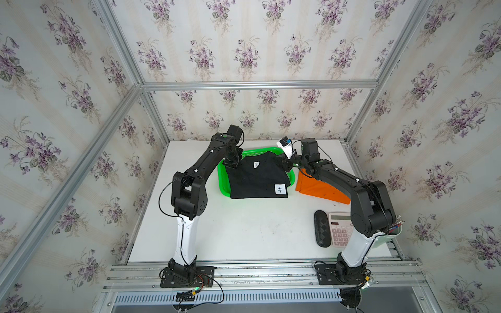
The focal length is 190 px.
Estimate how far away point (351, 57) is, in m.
0.898
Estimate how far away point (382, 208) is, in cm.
51.3
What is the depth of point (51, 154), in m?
0.553
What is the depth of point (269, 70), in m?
0.944
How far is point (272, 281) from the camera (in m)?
0.743
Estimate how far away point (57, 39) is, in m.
0.569
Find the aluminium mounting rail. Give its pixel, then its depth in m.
(409, 273), 0.768 m
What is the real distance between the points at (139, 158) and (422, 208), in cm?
130.2
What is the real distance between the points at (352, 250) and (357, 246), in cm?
3.5
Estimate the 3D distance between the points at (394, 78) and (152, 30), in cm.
109.9
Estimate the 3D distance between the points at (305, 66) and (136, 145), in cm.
92.9
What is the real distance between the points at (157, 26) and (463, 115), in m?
1.166
